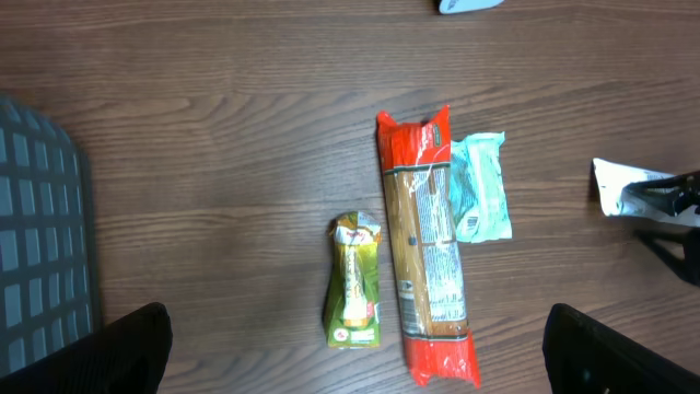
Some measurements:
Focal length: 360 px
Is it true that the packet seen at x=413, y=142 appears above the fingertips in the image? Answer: Yes.
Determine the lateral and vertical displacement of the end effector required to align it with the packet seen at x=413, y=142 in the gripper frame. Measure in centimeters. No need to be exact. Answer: 7 cm right and 4 cm down.
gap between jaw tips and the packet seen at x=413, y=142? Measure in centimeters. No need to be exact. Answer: 30 cm.
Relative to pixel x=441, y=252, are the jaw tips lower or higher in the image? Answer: Lower.
